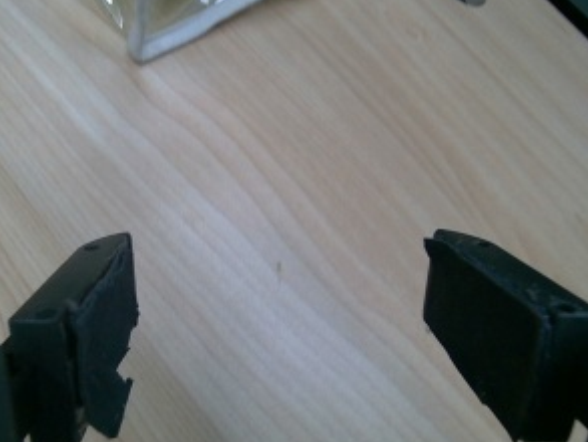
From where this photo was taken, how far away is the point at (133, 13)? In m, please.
0.205 m
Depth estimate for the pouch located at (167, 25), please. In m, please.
0.210 m
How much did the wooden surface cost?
Can't tell from the photo
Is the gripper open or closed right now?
It's open
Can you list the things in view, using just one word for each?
Gripper, table, pouch
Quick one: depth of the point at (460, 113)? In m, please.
0.290 m
